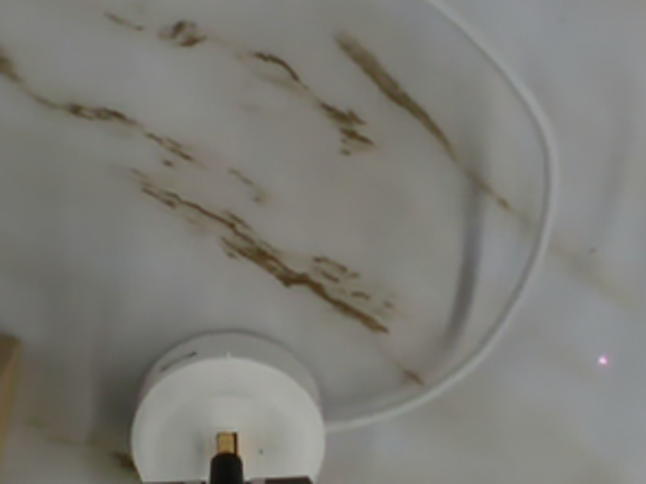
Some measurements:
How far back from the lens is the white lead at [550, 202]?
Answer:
29.7 cm
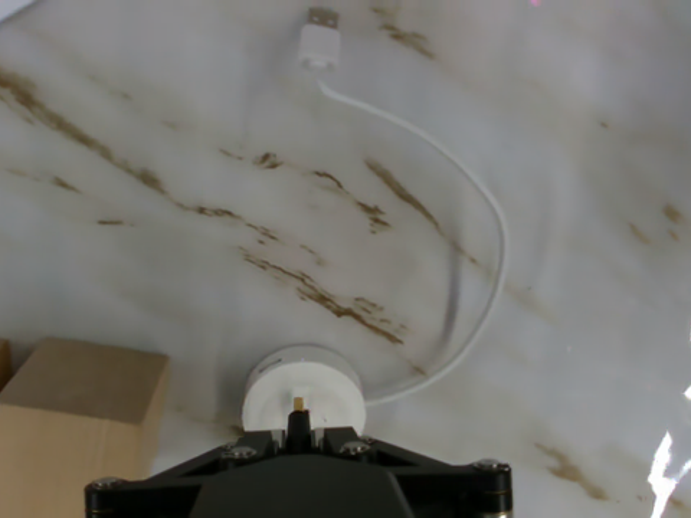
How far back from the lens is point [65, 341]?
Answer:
30.4 cm
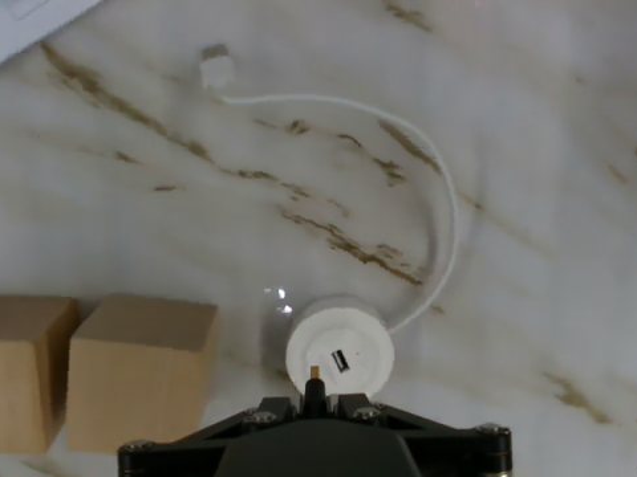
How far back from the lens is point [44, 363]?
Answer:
28.2 cm
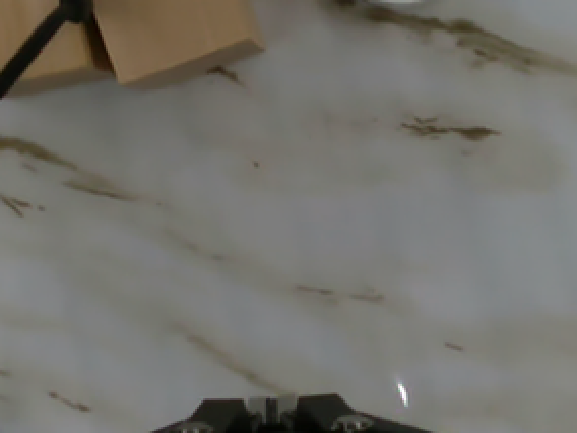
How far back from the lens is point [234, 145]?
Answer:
44.7 cm
